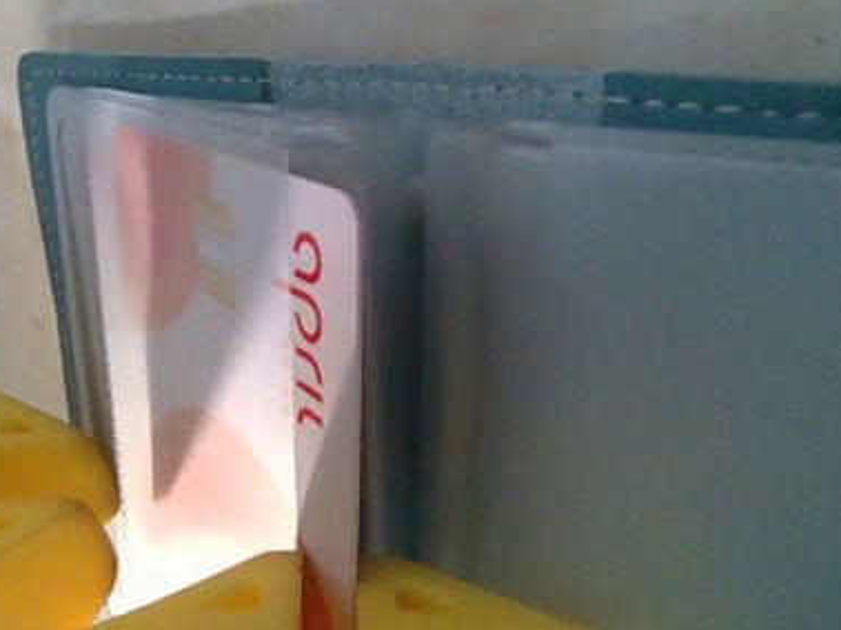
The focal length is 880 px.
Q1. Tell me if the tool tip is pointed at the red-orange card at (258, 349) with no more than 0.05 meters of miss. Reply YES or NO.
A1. YES

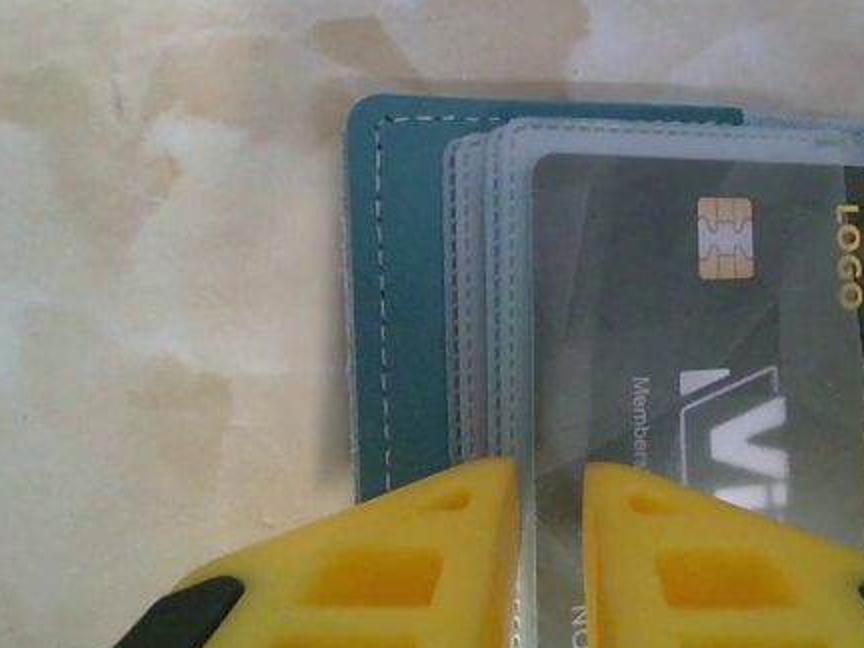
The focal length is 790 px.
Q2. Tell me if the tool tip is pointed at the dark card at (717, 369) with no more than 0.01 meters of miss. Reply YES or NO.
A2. NO

